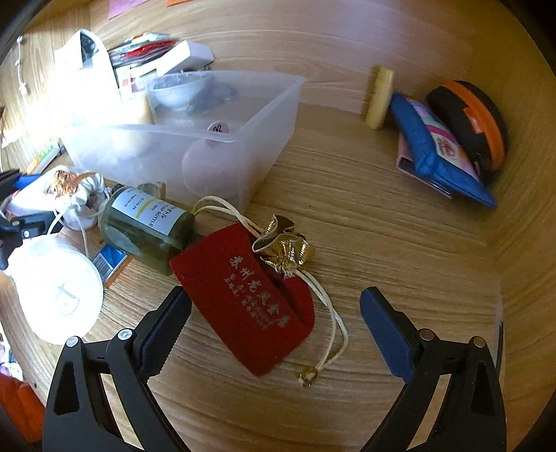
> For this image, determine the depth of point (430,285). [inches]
Close to 5.0 inches.
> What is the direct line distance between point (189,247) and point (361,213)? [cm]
approx 13.4 centimeters
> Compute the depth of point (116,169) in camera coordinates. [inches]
The depth is 6.3 inches.
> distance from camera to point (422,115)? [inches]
About 7.1 inches.
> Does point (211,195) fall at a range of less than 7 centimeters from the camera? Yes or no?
no
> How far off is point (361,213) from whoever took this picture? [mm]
Close to 168 millimeters.
